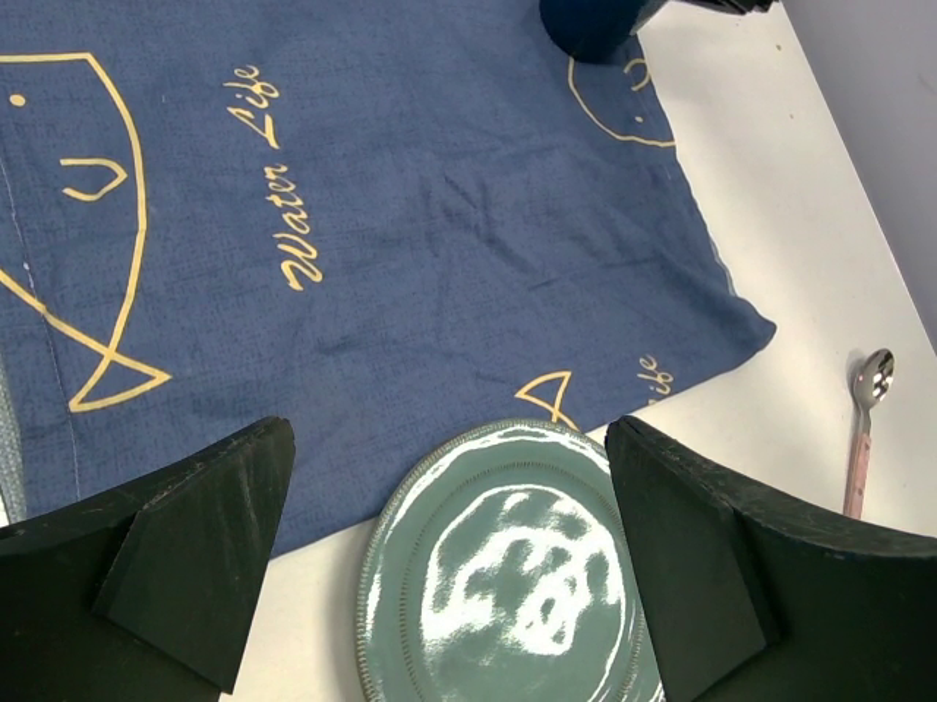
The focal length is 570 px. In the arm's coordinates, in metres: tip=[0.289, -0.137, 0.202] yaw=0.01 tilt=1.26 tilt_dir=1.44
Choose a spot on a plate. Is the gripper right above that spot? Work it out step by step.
Plate: at (499, 591)
Where the gripper would land: (318, 494)
Error right in the image ≈ 0.112 m
Error up in the image ≈ -0.051 m
Image right, in the arm's axes = (cos(yaw), sin(yaw)) = (cos(0.01), sin(0.01)) = (1.000, 0.010)
Image up, in the arm's axes = (-sin(yaw), cos(yaw)) = (-0.010, 1.000)
Move = error right × image right + error up × image up = 0.112 × (1.000, 0.010) + (-0.051) × (-0.010, 1.000) = (0.113, -0.050) m
Goal = tip + move = (0.289, -0.137) + (0.113, -0.050) = (0.402, -0.187) m
Length of the move = √(0.113² + (-0.050)²) = 0.124 m
Lined up (within 0.02 m)? 0.124 ≥ 0.02, so no
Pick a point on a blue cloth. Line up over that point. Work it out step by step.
Blue cloth: at (378, 225)
Where the gripper would land: (318, 494)
Error right in the image ≈ 0.022 m
Error up in the image ≈ 0.168 m
Image right, in the arm's axes = (cos(yaw), sin(yaw)) = (cos(0.01), sin(0.01)) = (1.000, 0.010)
Image up, in the arm's axes = (-sin(yaw), cos(yaw)) = (-0.010, 1.000)
Move = error right × image right + error up × image up = 0.022 × (1.000, 0.010) + 0.168 × (-0.010, 1.000) = (0.020, 0.168) m
Goal = tip + move = (0.289, -0.137) + (0.020, 0.168) = (0.309, 0.031) m
Length of the move = √(0.020² + 0.168²) = 0.169 m
Lined up to begin with (within 0.02 m)? 0.169 ≥ 0.02, so no
